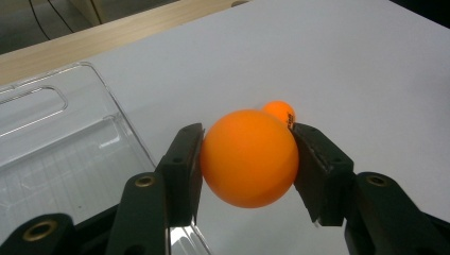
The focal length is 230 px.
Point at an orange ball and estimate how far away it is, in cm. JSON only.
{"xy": [277, 108], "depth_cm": 23.8}
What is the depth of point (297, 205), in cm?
22.3
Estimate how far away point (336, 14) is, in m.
0.420
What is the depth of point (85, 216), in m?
0.205
